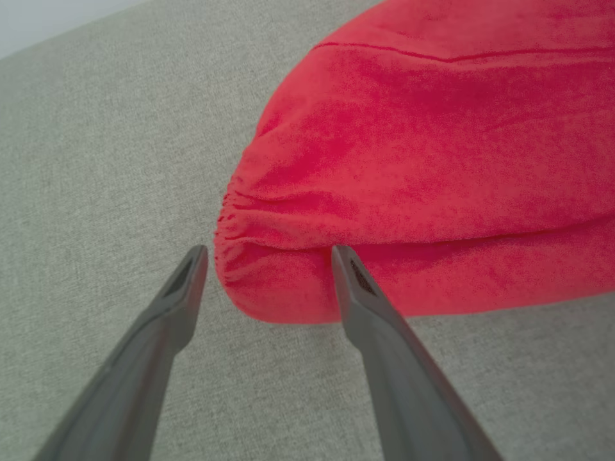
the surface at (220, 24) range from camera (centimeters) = 20.7
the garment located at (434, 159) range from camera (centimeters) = 11.9
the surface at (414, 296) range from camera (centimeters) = 11.4
